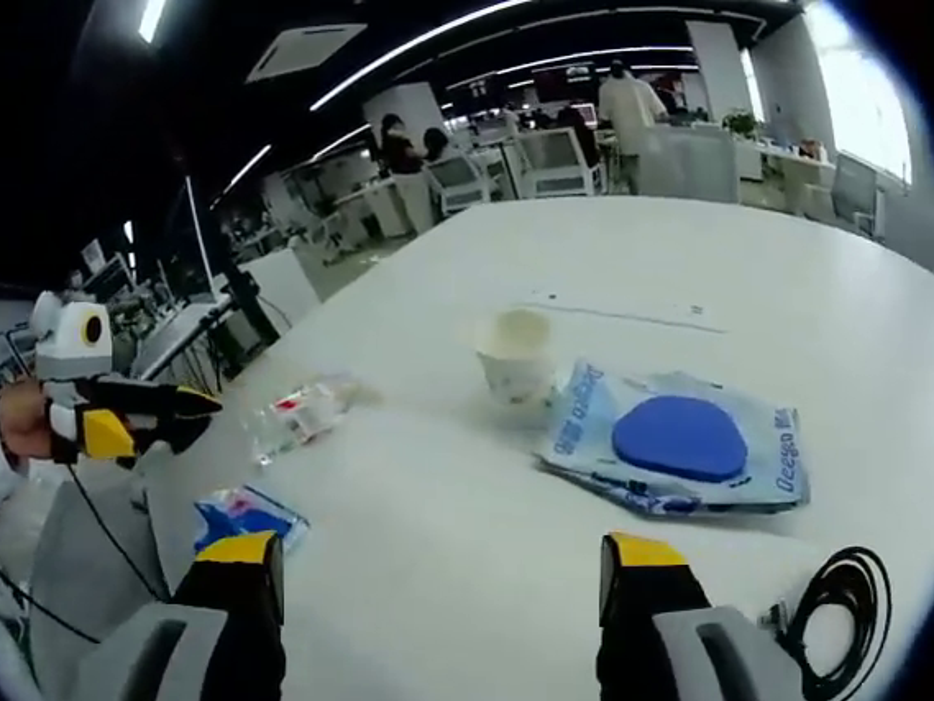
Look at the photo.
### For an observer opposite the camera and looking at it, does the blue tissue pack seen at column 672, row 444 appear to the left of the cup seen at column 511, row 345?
Yes

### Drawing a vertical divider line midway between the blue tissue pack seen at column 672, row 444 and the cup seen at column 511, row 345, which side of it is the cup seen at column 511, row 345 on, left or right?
Left

